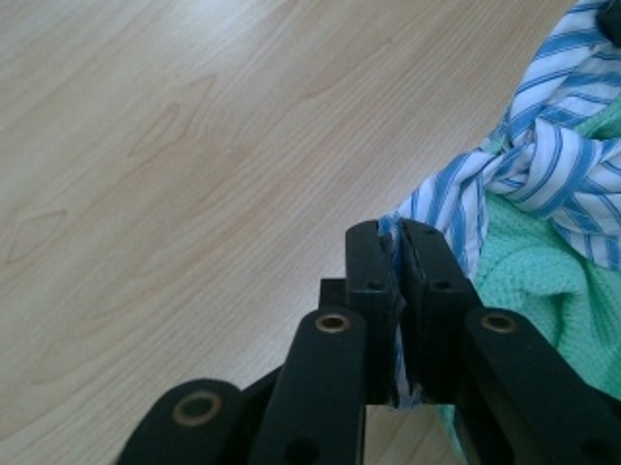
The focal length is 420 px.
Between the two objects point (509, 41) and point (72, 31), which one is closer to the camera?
point (509, 41)

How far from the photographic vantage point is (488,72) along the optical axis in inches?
8.25

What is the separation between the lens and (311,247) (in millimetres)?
182

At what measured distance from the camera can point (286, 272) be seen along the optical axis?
0.587 ft

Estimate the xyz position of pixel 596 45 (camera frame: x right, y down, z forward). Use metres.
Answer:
(0.069, -0.045, 0.095)

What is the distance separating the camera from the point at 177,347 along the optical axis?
17.1cm

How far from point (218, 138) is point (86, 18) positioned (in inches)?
4.72

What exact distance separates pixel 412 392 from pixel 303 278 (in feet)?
0.329

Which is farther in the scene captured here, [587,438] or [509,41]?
[509,41]

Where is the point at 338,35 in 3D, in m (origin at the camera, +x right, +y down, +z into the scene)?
(0.016, -0.107, 0.228)

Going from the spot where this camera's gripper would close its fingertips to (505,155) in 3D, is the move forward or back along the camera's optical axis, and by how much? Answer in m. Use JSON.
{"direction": "back", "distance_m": 0.017}

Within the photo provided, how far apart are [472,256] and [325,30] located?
7.15 inches

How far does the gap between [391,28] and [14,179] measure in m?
0.204

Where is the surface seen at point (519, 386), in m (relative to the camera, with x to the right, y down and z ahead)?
(0.027, 0.020, 0.053)

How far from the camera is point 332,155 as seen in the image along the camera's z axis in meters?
0.199

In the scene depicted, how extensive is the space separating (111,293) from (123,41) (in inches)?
5.68

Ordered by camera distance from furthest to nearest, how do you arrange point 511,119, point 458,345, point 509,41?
1. point 509,41
2. point 511,119
3. point 458,345

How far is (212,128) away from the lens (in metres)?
0.211

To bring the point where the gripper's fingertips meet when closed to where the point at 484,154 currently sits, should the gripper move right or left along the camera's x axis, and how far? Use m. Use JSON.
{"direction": "right", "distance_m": 0.022}

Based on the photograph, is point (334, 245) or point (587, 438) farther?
point (334, 245)

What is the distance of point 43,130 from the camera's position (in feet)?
0.723

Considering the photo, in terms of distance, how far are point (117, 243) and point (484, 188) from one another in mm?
159

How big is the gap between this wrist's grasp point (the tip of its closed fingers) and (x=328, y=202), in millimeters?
81

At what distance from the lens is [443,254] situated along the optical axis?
0.081 metres

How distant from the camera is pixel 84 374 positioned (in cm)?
17.1

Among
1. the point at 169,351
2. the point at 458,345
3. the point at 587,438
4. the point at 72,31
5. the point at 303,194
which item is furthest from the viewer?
the point at 72,31

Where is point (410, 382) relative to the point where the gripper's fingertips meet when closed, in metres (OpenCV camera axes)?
(0.000, 0.022, -0.031)
